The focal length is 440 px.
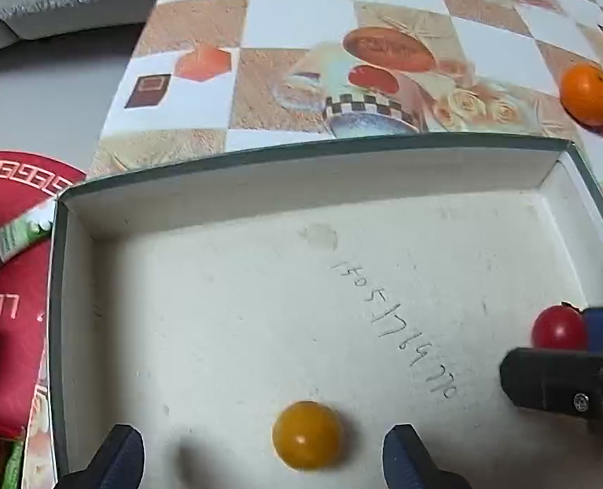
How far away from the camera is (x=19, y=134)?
3.016 feet

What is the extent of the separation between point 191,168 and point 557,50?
11.22 inches

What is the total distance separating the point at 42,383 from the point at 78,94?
1054 mm

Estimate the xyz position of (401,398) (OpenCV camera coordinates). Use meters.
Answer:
(0.035, 0.052, 0.140)

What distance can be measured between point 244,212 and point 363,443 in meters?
0.096

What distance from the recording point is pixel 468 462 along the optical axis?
13.0cm

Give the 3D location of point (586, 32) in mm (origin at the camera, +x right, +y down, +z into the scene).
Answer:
(248, -196, 289)

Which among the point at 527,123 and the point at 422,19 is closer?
the point at 527,123

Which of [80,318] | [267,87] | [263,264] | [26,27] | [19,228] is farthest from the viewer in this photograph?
[26,27]

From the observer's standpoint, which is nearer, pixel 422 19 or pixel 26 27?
pixel 422 19

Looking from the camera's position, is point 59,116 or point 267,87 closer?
point 267,87

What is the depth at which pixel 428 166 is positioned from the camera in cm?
16.8

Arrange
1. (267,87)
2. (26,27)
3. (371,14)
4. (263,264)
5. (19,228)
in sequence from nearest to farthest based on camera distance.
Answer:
1. (263,264)
2. (267,87)
3. (371,14)
4. (19,228)
5. (26,27)

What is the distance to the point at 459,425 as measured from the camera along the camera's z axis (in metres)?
0.136

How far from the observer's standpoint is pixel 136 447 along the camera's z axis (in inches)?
4.01

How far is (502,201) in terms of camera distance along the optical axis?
18.5 centimetres

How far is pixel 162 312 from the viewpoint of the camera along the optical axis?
14.9 cm

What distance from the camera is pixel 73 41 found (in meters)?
1.061

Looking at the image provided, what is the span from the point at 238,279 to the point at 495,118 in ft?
0.539

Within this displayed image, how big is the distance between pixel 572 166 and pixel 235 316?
0.160 metres

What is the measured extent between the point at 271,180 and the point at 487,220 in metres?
0.095

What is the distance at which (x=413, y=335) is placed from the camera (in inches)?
5.94

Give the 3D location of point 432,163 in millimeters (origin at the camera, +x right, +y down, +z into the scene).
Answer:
(52, -33, 167)
